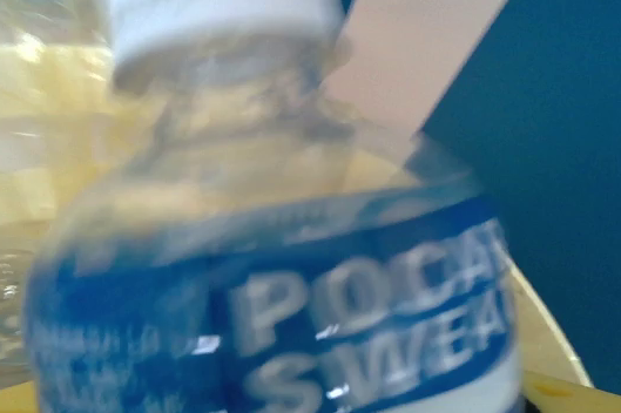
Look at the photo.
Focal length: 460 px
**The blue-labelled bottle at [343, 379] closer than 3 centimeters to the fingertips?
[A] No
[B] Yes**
[A] No

